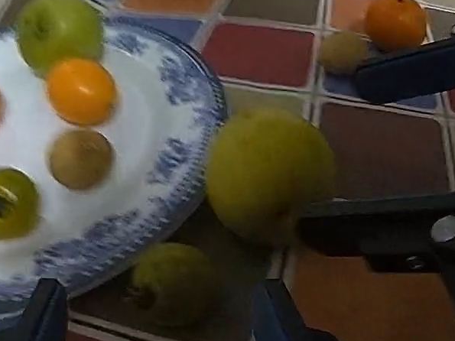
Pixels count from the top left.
If a robot sorting these two by position mixed up its rule and ordered them right-to-left instead of left-to-right, which comes first, the orange at (394, 20) or the small green fruit at (173, 284)? -> the orange
After a horizontal flip of the picture, which one should I tell a viewer is the rightmost, the orange at (394, 20) or the small green fruit at (173, 284)? -> the small green fruit
Leaving out the nearer of the orange at (394, 20) and the small green fruit at (173, 284) to the camera, is the orange at (394, 20) the one left? -> yes
